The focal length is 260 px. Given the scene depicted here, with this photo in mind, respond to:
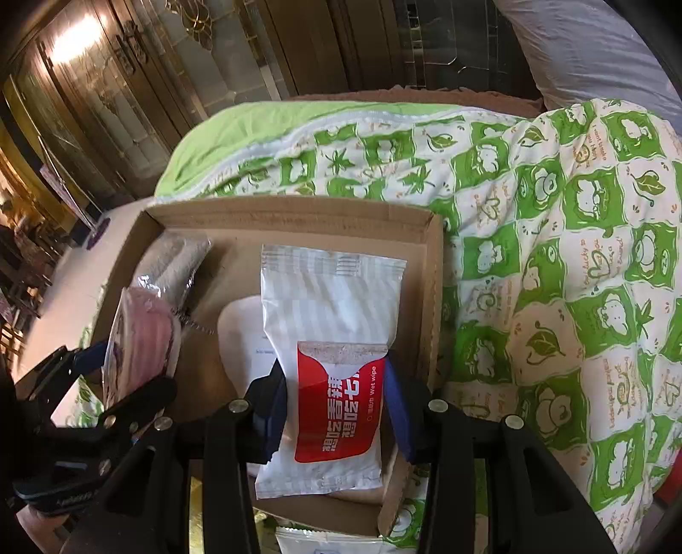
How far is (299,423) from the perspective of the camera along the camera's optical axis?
0.102 meters

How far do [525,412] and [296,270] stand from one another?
0.135m

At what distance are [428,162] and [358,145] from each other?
73 millimetres

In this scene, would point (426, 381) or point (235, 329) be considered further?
point (235, 329)

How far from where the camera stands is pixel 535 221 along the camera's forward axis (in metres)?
0.130

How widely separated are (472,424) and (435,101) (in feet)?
1.404

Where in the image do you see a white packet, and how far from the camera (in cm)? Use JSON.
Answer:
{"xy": [242, 341], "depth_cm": 18.4}

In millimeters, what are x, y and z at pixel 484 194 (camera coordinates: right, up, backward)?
(94, 60, -143)

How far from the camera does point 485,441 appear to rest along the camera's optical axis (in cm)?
6.2

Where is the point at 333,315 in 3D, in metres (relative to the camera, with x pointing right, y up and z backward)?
(-0.002, -0.012, -0.117)

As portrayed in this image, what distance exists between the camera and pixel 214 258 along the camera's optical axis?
219mm

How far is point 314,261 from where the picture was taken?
12.3cm

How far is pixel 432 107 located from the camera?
189 mm

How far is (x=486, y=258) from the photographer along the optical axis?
0.156 metres

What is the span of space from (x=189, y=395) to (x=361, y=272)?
0.168 metres

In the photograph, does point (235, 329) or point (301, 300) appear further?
point (235, 329)

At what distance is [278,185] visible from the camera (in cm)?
25.3
